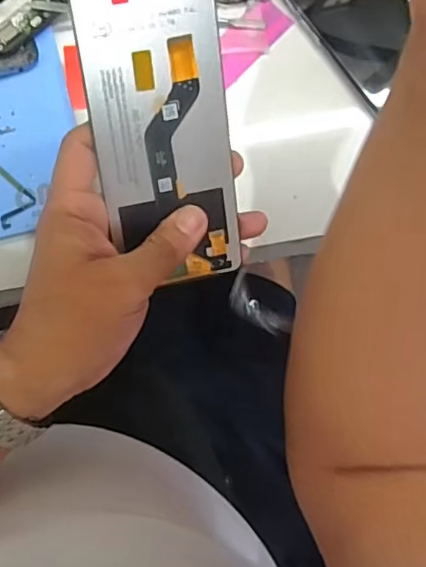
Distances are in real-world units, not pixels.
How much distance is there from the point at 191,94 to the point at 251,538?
314 millimetres

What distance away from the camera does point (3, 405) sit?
0.28m

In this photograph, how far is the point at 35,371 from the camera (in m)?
0.27

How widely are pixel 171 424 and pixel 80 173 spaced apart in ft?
0.90

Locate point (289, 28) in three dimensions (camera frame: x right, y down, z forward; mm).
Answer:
(53, -187, 416)

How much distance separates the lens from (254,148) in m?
0.40

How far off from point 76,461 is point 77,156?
0.22 metres

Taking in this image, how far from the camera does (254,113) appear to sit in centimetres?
40.4

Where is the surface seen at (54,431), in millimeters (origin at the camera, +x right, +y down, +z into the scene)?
(-118, 108, 407)

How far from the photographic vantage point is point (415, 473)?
0.30 m

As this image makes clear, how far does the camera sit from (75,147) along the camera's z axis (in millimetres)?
284

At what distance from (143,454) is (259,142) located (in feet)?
0.78

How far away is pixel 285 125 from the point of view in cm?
40.3

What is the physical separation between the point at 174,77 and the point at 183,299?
0.27m

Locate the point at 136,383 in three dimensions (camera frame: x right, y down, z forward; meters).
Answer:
(-0.068, 0.085, 0.485)

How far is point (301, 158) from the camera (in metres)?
0.40

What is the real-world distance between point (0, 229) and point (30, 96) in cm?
9.5

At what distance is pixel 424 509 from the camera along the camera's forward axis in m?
0.29
